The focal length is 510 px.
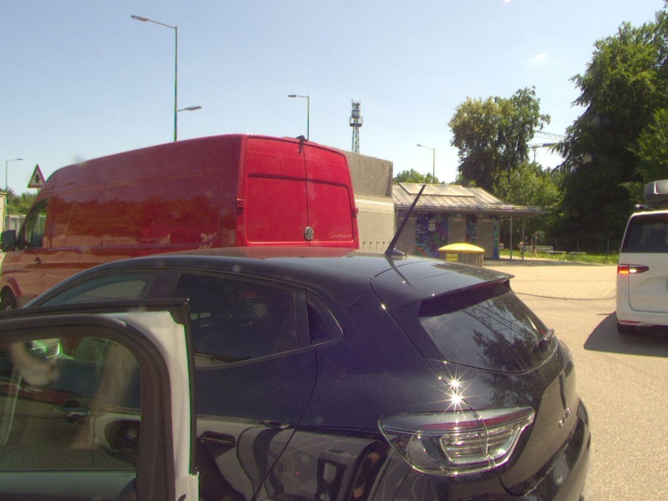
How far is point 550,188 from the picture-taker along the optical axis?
2750 inches

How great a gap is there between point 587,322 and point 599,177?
43.0 m

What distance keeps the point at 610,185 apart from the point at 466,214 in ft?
83.0

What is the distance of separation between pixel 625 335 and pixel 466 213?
20746 mm

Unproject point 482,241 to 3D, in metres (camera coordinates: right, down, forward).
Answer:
(9.16, -0.50, 29.41)

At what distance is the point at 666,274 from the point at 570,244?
53.5 meters

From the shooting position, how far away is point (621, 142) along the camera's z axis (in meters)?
45.1

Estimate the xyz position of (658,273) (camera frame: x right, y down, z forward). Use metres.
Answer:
(4.53, 0.31, 6.55)

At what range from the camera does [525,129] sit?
198ft

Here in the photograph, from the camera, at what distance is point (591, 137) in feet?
149

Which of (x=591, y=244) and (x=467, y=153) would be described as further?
(x=467, y=153)

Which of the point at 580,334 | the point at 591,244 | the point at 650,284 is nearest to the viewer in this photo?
the point at 650,284

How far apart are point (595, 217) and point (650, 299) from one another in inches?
1993

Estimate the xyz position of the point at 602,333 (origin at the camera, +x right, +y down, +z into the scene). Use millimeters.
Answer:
(4207, 1230, 7457)

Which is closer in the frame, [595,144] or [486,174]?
[595,144]

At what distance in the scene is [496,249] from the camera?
2942 cm

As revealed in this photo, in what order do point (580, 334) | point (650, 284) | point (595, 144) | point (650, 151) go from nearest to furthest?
1. point (650, 284)
2. point (580, 334)
3. point (650, 151)
4. point (595, 144)

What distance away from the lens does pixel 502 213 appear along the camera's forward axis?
27.9m

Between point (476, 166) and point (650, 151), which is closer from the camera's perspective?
point (650, 151)

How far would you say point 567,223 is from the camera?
5526cm

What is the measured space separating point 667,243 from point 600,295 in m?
6.92

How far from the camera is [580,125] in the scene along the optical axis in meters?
49.3

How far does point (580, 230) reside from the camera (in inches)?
2024
